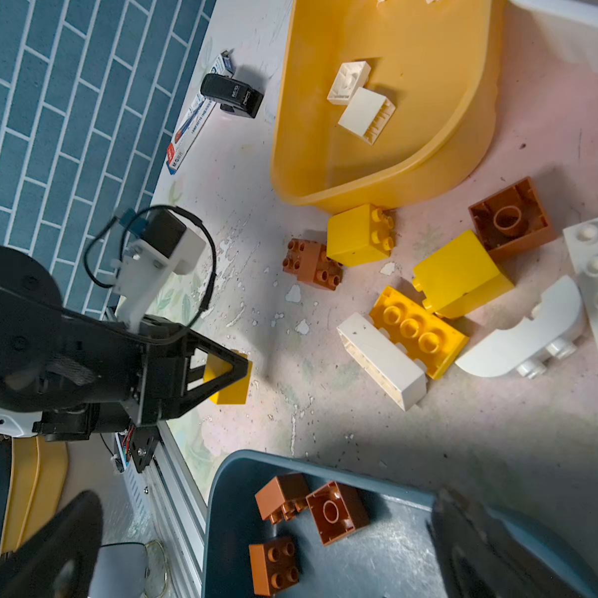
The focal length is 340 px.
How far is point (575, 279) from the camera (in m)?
0.18
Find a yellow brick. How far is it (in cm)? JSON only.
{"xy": [459, 279], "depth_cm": 19.5}
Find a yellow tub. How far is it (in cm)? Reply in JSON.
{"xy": [429, 48], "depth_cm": 26.9}
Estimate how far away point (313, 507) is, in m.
0.25
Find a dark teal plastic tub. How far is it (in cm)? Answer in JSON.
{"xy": [383, 561], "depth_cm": 22.6}
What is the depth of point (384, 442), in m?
0.24
